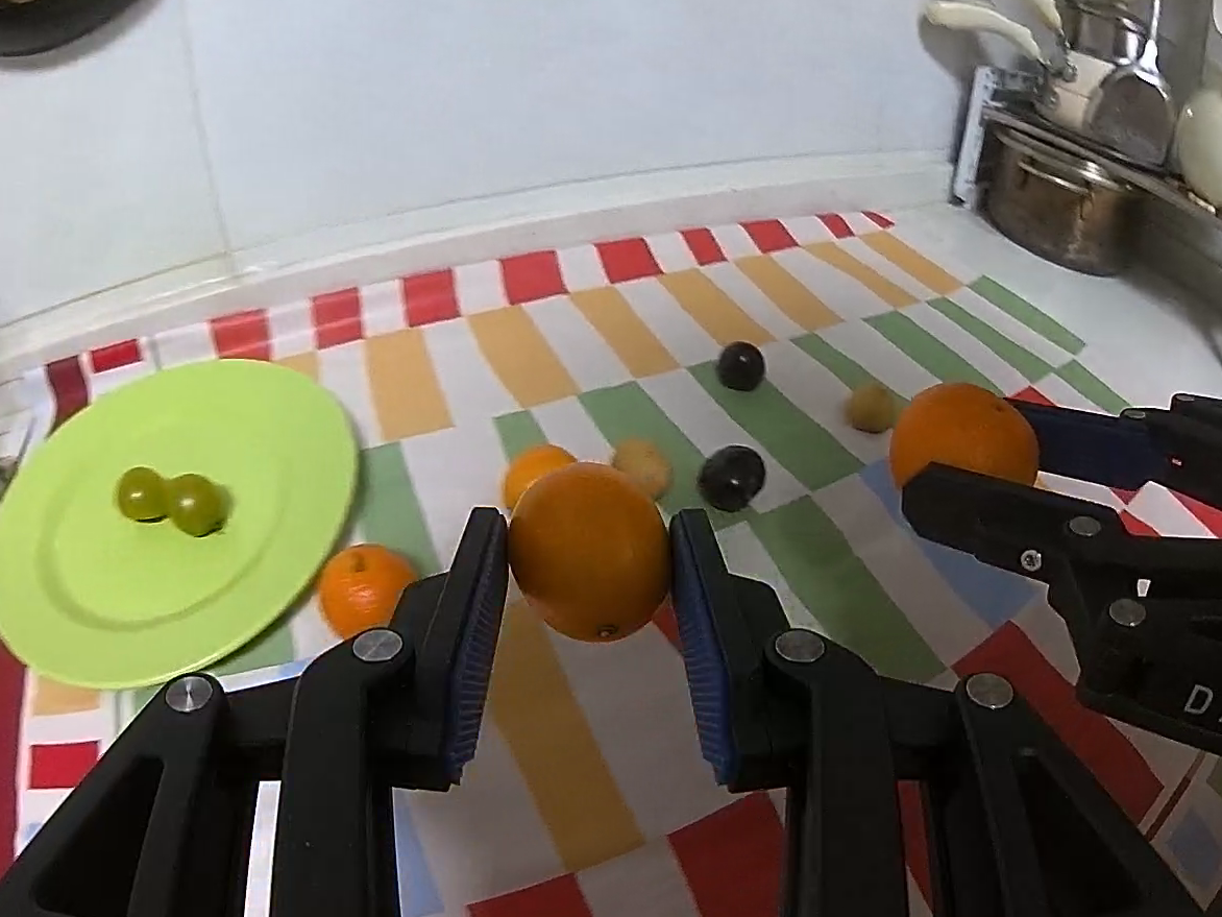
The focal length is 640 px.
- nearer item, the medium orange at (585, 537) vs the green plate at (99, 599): The medium orange.
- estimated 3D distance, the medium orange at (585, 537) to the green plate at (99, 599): 25.7 cm.
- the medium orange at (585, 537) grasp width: 2.9 cm.
